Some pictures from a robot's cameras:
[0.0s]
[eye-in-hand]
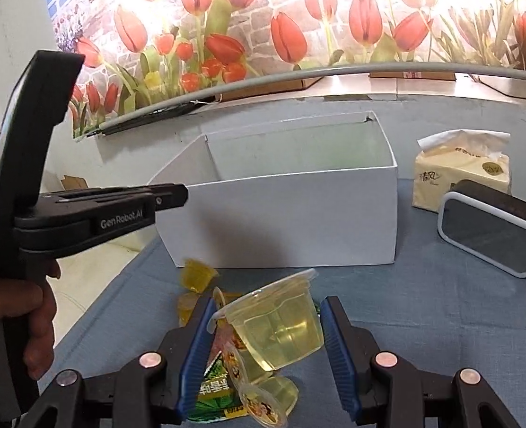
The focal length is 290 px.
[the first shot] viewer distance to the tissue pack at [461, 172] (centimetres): 29.5
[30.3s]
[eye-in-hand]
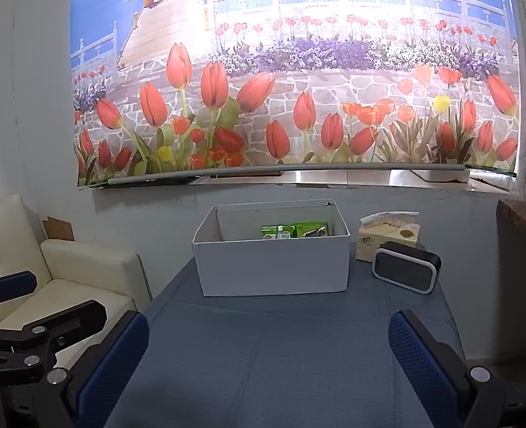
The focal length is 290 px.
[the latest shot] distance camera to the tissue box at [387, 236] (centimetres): 56.8
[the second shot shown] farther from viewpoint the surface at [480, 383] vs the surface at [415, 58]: surface at [415, 58]
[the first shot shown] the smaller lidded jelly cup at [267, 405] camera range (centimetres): 17.5
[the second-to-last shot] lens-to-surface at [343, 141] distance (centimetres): 43.1
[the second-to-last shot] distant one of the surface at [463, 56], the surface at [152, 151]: surface at [152, 151]
